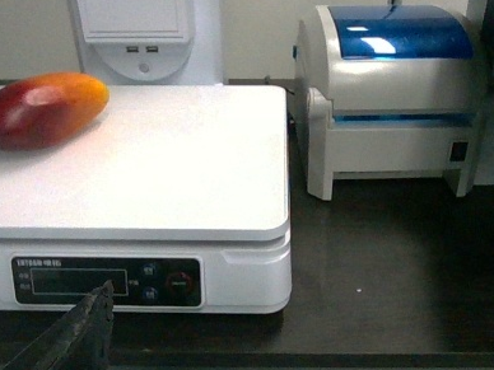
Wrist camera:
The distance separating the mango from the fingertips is 376 mm.
